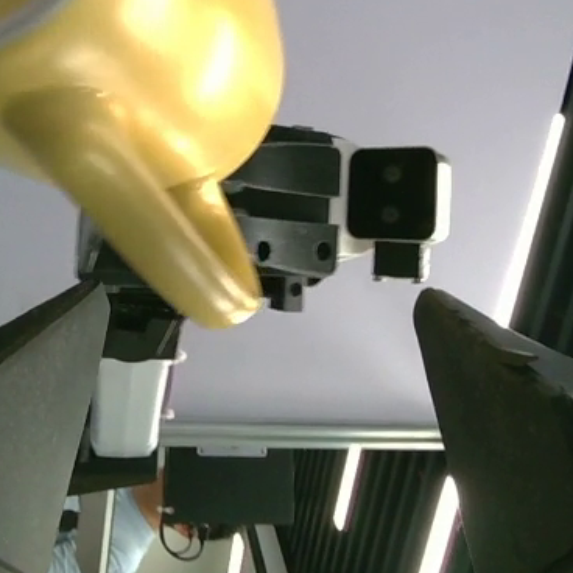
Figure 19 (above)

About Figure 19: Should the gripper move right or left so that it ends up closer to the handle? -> Left.
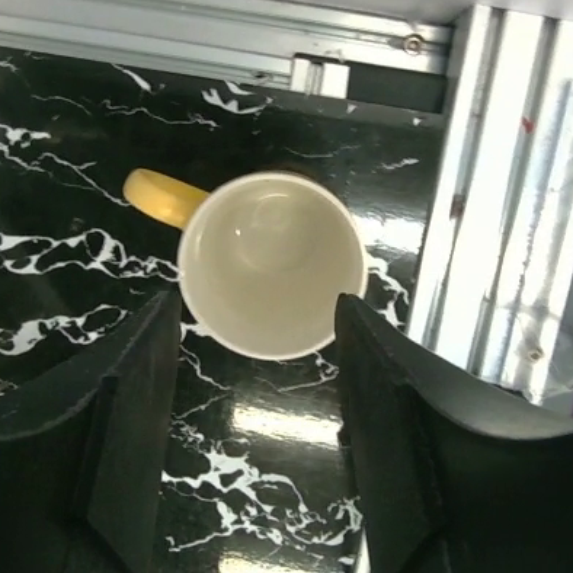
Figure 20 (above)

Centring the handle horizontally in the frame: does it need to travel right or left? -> Right.
